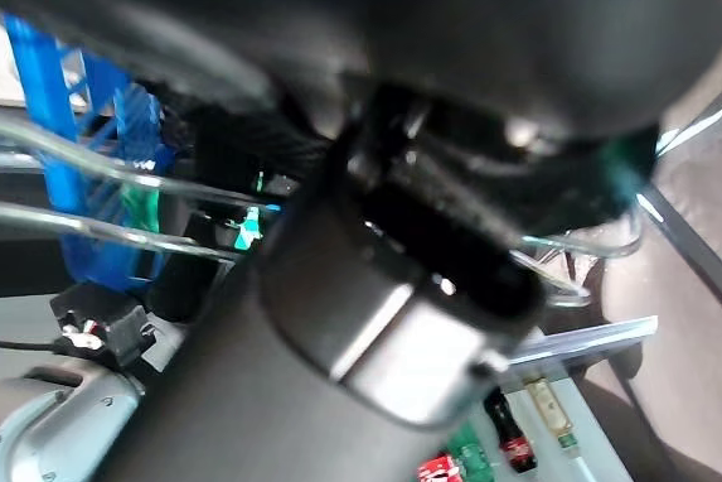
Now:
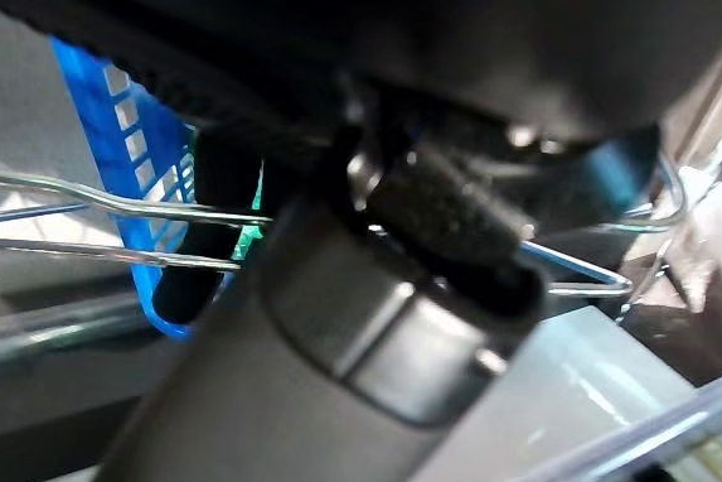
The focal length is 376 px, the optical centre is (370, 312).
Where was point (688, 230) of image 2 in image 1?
hidden
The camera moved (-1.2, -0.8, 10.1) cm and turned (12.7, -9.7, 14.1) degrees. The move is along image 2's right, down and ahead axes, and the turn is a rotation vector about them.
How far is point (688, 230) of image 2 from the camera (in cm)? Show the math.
Match in image 1: hidden, so can't triangulate
Depth by eye ≈ 93.8 cm
